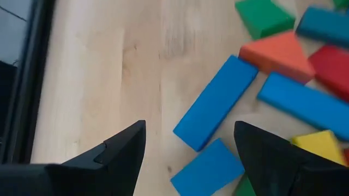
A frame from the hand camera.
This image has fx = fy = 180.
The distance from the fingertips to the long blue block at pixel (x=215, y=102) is 5.4 cm.
